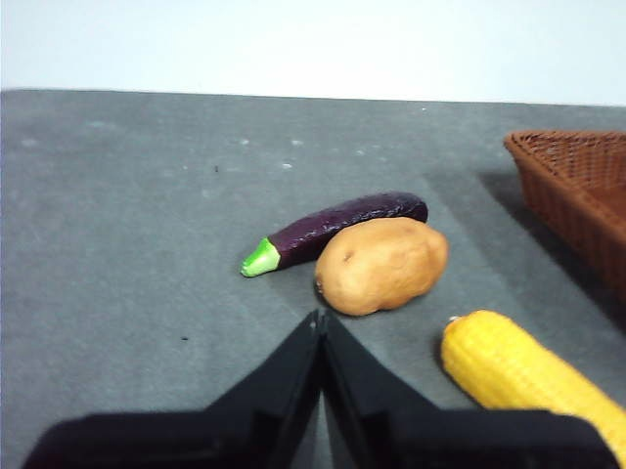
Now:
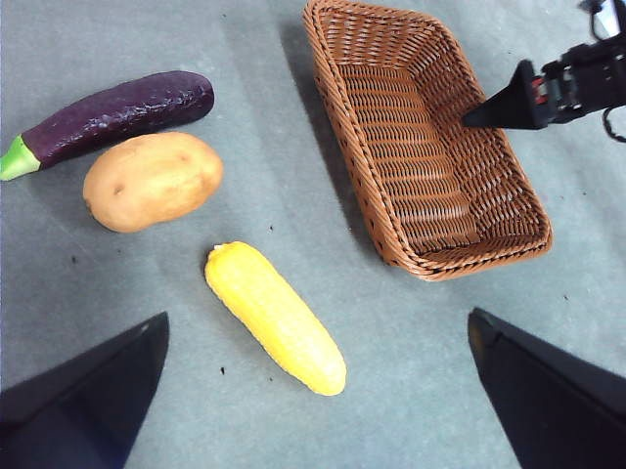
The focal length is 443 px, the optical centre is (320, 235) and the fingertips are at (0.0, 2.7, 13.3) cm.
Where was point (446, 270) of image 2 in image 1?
out of view
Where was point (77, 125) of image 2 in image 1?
[312, 226]
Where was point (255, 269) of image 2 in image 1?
[509, 332]
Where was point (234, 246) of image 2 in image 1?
[476, 313]
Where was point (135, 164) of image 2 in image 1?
[363, 233]
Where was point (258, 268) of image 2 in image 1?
[512, 331]
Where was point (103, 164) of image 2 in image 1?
[334, 239]
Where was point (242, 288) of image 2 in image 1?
[495, 355]
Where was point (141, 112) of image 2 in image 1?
[364, 216]
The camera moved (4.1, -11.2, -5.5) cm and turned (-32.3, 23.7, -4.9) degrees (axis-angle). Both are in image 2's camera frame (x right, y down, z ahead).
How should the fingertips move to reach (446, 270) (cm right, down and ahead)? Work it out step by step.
Same point in image 1: out of view, so can't triangulate
Estimated depth ≈ 35.6 cm
Right of the camera = (x − centre x) × depth ÷ focal length = (446 − 320) × 35.6 ÷ 443 = 10.1 cm
Down from the camera = (y − centre y) × depth ÷ focal length = (270 − 235) × 35.6 ÷ 443 = 2.8 cm
Offset = (right, down, depth) − fingertips = (10.1, 2.8, 35.6) − (0.0, 2.7, 13.3) = (10.1, 0.1, 22.3) cm
If I closed now, would that point be between the fingertips? no
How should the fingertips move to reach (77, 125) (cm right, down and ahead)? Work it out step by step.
Same point in image 1: (312, 226)
Lens distortion: small
With the camera's turn undone = (312, 226) rotated by (32.3, -23.7, 4.9) degrees = (101, -92)
Disparity in y = -92 − 125 = -217 px
Pixels from centre = -92 − 235 = -327 px
Depth = (focal length × move down − pixels from centre × move ahead) ÷ disparity = (443 × (-11.2) − (-327) × (-5.5)) ÷ (-217) = (-4961.6 − 1798.5) ÷ (-217) = -6760.1 ÷ (-217) = 31.2 cm
Right of the camera ≈ -16.9 cm
Down from the camera ≈ -7.7 cm
Offset = (right, down, depth) − fingertips = (-16.9, -7.7, 31.2) − (0.0, 2.7, 13.3) = (-16.9, -10.4, 17.9) cm
If I closed now, would that point be between the fingertips? no
